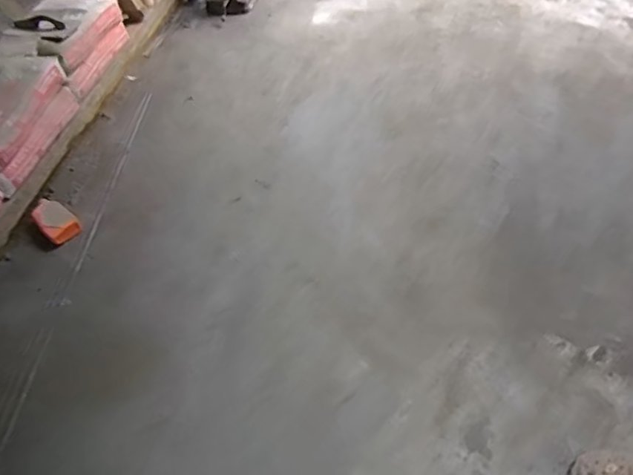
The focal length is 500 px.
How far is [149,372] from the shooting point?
1.487m

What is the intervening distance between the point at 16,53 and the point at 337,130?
4.069 ft

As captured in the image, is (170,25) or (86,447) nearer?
(86,447)

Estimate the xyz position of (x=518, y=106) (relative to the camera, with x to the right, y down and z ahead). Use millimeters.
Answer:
(796, -516, 1978)

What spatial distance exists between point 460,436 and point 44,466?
3.435ft

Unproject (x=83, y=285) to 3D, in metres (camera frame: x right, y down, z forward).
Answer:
(-0.751, 0.154, 1.615)

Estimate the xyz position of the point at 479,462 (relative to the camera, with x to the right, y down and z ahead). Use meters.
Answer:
(0.402, 0.552, 1.234)

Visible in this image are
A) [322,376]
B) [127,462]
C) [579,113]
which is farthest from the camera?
[579,113]

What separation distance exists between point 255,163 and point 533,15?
1652mm

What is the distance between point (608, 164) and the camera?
1.755 metres

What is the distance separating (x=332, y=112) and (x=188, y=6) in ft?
3.913

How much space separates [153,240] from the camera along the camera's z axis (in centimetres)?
169.6

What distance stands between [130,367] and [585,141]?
1719 mm

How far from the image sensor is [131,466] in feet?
4.190

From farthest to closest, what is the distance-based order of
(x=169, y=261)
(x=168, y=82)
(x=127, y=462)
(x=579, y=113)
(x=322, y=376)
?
(x=168, y=82) → (x=579, y=113) → (x=169, y=261) → (x=322, y=376) → (x=127, y=462)

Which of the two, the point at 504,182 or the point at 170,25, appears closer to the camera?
the point at 504,182

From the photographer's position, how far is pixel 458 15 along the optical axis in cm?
250.9

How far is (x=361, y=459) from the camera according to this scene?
1.280 metres

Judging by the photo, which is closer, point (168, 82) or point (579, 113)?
point (579, 113)

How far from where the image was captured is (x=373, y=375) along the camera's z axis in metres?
1.411

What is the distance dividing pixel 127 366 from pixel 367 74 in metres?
1.566

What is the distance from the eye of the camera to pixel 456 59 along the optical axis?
2.272 m

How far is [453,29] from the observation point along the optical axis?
2435 mm
